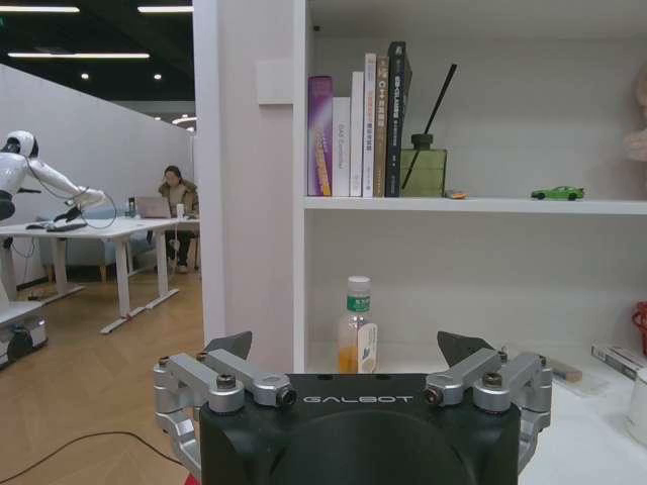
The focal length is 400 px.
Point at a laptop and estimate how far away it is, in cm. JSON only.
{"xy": [152, 207], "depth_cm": 413.5}
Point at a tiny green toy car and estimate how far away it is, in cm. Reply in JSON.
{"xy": [564, 192], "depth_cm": 68.7}
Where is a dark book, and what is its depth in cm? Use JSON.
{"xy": [400, 73], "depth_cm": 65.8}
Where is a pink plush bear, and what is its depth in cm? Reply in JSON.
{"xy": [632, 141], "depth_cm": 74.9}
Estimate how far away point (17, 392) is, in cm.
205.7
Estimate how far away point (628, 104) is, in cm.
82.3
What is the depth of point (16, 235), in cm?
285.4
